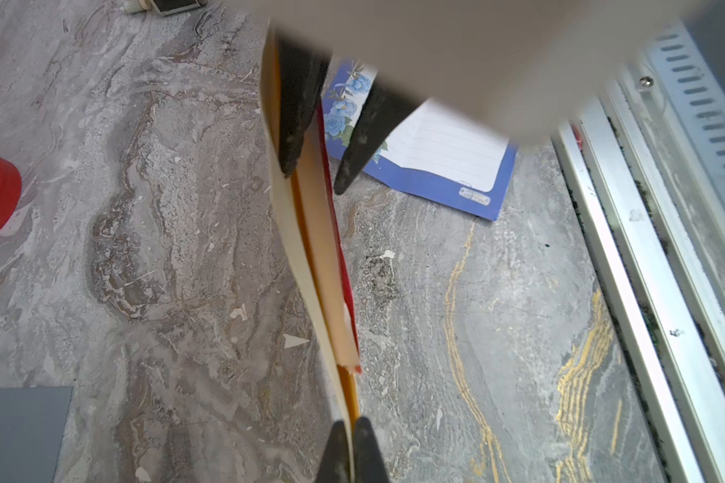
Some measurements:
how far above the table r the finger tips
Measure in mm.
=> 140 mm.
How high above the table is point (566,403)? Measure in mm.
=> 0 mm.
